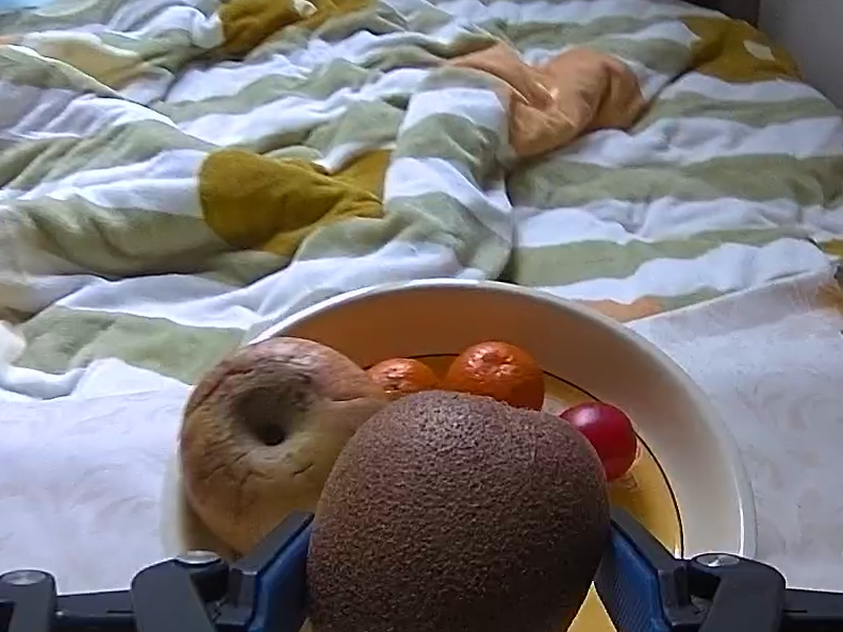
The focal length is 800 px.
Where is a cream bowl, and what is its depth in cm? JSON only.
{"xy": [716, 454], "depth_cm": 27.4}
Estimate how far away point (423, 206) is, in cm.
61.5
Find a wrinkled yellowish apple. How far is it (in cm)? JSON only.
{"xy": [269, 447], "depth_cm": 22.9}
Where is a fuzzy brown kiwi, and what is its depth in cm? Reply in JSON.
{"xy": [453, 555], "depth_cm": 11.4}
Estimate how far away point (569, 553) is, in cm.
12.1
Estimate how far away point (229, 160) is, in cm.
66.8
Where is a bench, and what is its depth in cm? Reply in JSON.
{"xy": [832, 413], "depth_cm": 33.2}
